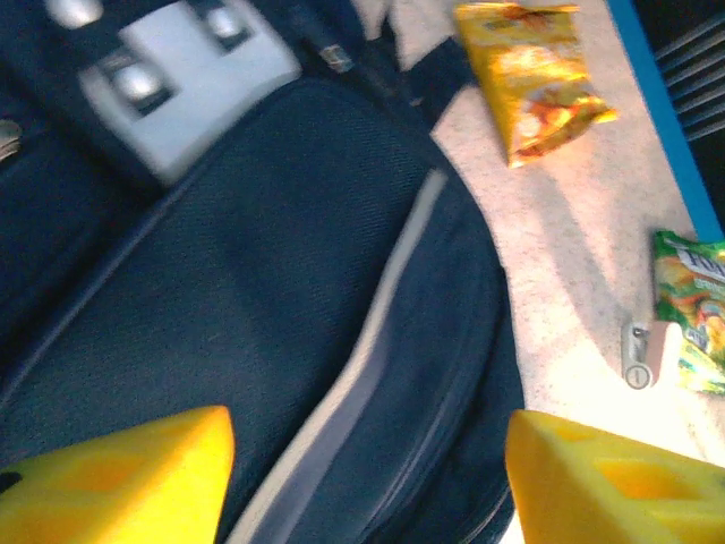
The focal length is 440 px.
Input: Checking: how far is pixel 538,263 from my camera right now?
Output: 0.383 metres.
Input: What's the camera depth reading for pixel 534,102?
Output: 0.383 metres.
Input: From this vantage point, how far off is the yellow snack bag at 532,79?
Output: 0.386 metres.
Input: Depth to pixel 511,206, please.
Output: 0.381 metres.
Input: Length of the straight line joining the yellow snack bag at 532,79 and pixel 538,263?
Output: 0.162 metres.
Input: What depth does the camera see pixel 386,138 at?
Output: 0.254 metres.
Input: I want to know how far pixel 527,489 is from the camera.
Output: 0.082 metres.
